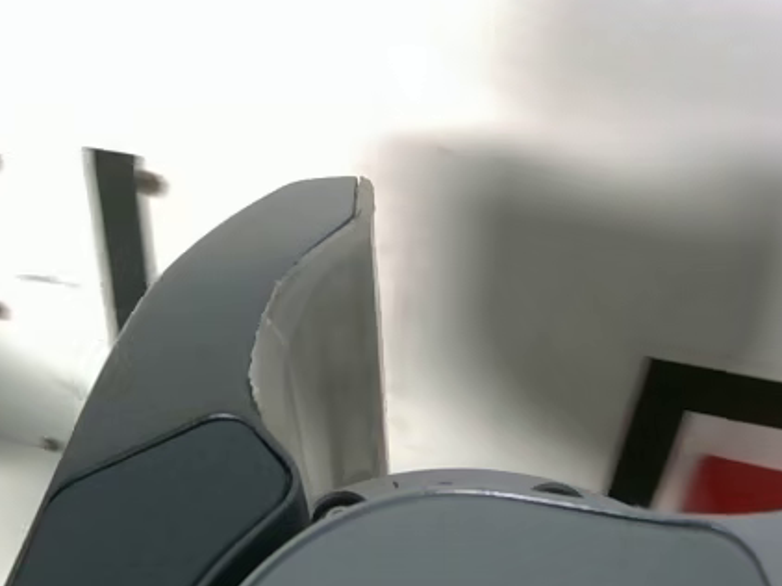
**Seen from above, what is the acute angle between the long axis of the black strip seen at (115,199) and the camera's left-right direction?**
roughly 87 deg

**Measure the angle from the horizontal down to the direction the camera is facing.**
roughly 57 deg

